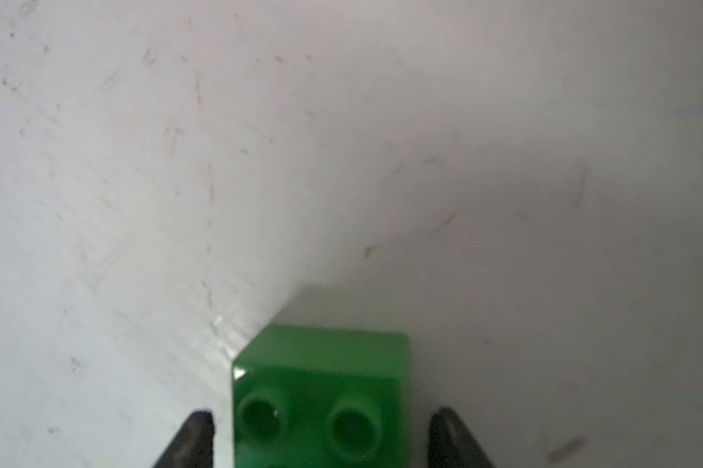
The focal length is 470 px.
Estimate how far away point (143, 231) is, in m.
0.110
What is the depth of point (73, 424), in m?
0.117
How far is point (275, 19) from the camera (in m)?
0.101
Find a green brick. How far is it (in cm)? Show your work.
Position in the image: (318, 383)
Edges: (235, 458), (406, 458)
Span in pixels = 406 - 235 = 171 px
True span ≈ 3.1 cm
Depth = focal length · true span / span in pixels = 470 · 3.1 / 171 = 8.5 cm
